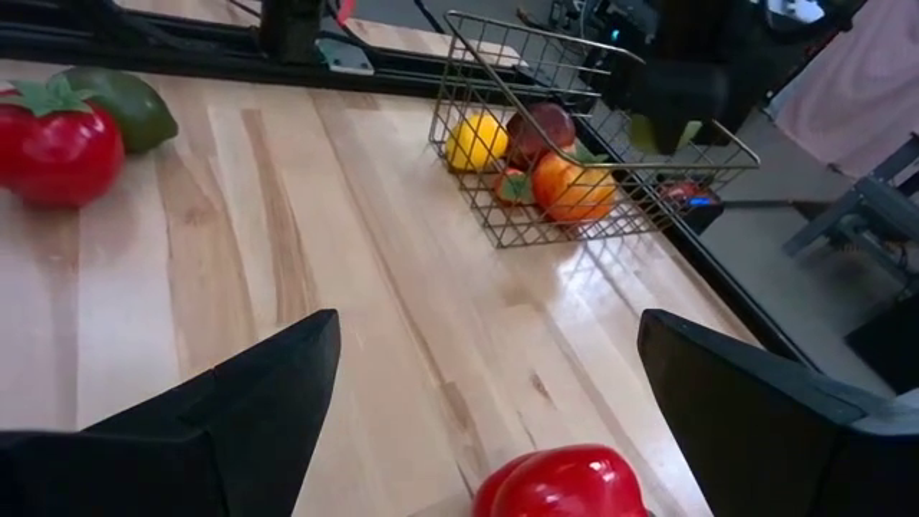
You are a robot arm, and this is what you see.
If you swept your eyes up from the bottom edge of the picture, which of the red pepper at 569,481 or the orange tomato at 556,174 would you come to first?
The red pepper.
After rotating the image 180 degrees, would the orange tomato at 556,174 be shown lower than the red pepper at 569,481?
Yes.
